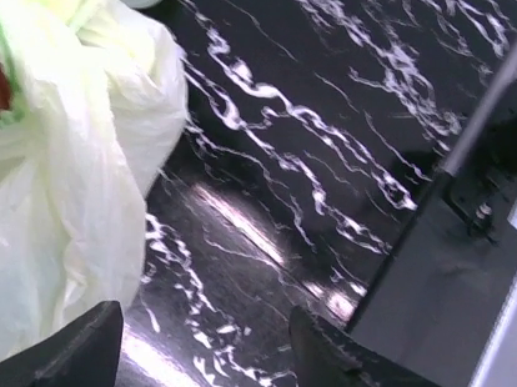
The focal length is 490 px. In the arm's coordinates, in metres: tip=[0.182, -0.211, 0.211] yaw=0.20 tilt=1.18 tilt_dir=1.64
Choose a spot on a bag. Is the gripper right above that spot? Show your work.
Bag: at (0, 63)
Going straight down, the gripper lands at: (115, 358)
Error right in the image ≈ -0.067 m
Error up in the image ≈ 0.069 m
Image right, in the arm's axes = (cos(yaw), sin(yaw)) = (cos(0.20), sin(0.20)) = (0.980, 0.199)
Image up, in the arm's axes = (-sin(yaw), cos(yaw)) = (-0.199, 0.980)
Move = error right * image right + error up * image up = -0.067 * (0.980, 0.199) + 0.069 * (-0.199, 0.980) = (-0.079, 0.054) m
Target = tip + move = (0.182, -0.211) + (-0.079, 0.054) = (0.103, -0.157) m
Length of the move = sqrt((-0.079)^2 + 0.054^2) = 0.096 m
Lined up (within 0.02 m)? 0.096 >= 0.02, so no
